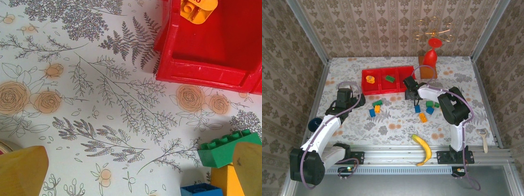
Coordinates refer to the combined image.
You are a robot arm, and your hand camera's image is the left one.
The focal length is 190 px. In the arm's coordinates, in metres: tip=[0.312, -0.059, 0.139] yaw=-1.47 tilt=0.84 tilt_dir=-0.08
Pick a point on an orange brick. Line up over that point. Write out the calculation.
Orange brick: pixel (198, 0)
Going straight down, the gripper lands at: (118, 156)
Gap right in the picture ≈ 0.102 m
Gap up in the picture ≈ 0.200 m
Picture right, in the arm's axes = (cos(yaw), sin(yaw)) = (cos(-1.47), sin(-1.47)) = (0.101, -0.995)
Picture up, in the arm's axes = (-sin(yaw), cos(yaw)) = (0.995, 0.101)
Move = gap right × picture right + gap up × picture up = 0.102 × (0.101, -0.995) + 0.200 × (0.995, 0.101) = (0.209, -0.081) m
Goal = tip + move = (0.312, -0.059) + (0.209, -0.081) = (0.521, -0.140) m
Distance to move = √(0.209² + (-0.081)²) = 0.224 m
Lined up already (within 0.02 m)? 0.224 ≥ 0.02, so no
